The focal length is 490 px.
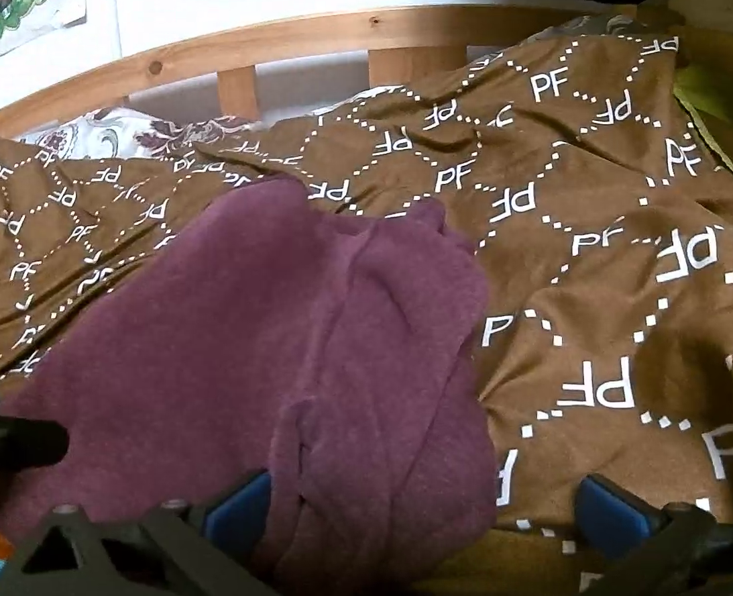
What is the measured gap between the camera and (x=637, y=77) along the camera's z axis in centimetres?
30.2

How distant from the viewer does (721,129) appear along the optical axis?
28.4 centimetres

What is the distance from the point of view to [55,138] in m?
0.555

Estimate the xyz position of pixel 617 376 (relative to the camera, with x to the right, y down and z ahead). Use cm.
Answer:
(11.1, 3.3, 19.8)

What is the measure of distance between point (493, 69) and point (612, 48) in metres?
0.110

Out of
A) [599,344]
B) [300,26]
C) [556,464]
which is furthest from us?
[300,26]

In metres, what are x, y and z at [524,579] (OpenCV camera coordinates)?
(0.047, 0.087, 0.130)

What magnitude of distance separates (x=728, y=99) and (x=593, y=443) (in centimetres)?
35.6

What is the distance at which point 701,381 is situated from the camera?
0.150 metres

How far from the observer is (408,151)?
415 millimetres

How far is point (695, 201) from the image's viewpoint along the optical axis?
251 millimetres

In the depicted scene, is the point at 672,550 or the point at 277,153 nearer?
the point at 672,550

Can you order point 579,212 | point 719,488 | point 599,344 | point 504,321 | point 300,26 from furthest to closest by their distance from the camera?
point 300,26 → point 579,212 → point 504,321 → point 599,344 → point 719,488

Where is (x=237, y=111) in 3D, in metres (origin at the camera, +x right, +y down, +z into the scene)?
(-0.176, -0.251, 0.616)

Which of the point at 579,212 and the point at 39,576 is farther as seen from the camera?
the point at 579,212

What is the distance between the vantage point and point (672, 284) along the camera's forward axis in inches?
7.53

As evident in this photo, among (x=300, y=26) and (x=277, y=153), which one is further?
(x=300, y=26)

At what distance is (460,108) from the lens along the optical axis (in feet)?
1.375

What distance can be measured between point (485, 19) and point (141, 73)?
0.456 metres

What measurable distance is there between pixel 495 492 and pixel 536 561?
0.094ft

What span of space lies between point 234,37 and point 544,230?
494 millimetres

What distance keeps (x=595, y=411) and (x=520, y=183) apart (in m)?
0.186

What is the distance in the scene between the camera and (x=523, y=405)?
0.630 ft
